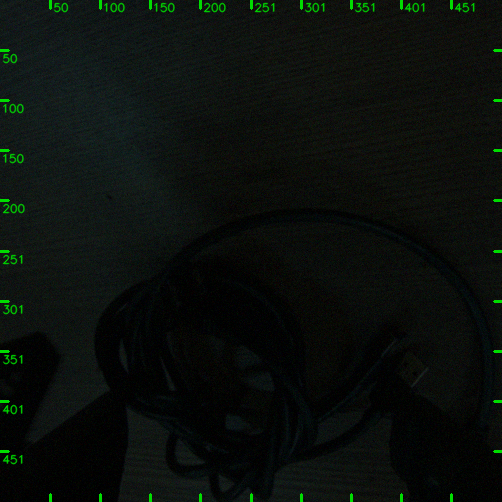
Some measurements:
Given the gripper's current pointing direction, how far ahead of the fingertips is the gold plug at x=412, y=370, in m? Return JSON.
{"estimate_m": 0.093}
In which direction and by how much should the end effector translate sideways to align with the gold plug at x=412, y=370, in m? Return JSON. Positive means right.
{"right_m": 0.066}
